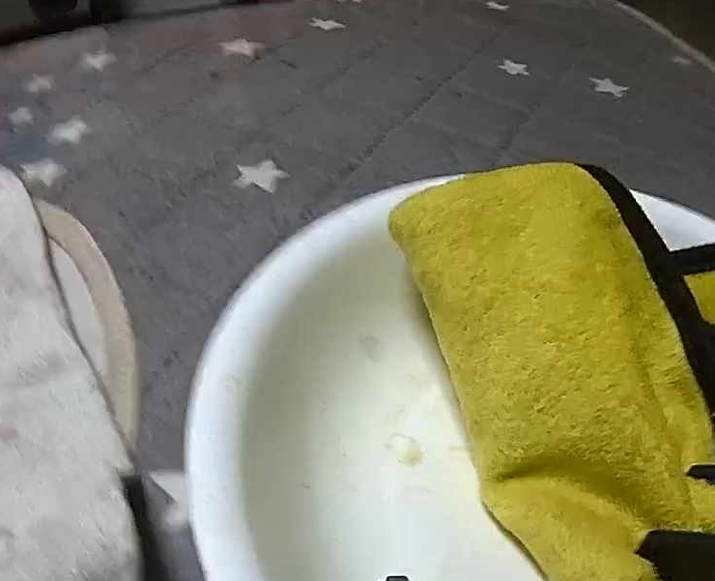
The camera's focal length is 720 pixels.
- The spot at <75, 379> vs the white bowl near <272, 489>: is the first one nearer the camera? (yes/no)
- no
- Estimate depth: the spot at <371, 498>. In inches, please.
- 7.3 inches
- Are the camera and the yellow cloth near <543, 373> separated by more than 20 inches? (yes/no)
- no
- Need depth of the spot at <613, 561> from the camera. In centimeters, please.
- 16.5 centimeters
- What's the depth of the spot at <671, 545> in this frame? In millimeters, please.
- 159 millimeters
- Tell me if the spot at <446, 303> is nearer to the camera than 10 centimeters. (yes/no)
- no
